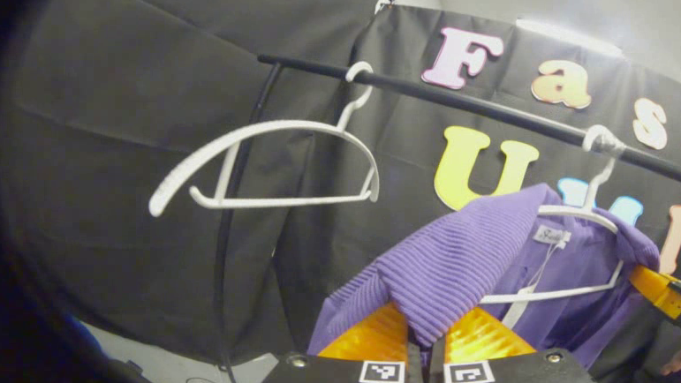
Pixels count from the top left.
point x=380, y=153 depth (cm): 95
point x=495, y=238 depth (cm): 13
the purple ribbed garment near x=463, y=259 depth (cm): 12
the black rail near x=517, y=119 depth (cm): 22
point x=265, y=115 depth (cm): 90
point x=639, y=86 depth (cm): 53
